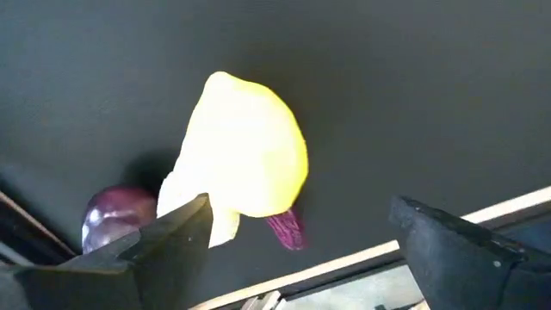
Which word wrongly describes where the eggplant is relative to the lemon, right or left? -> right
The eggplant should sit in the middle of the final image. Adding canvas is not allowed, only trimming: which side, left or right? -> right
If a printer prints this photo starting from its bottom edge, which of the eggplant or the lemon gets printed first? -> the eggplant
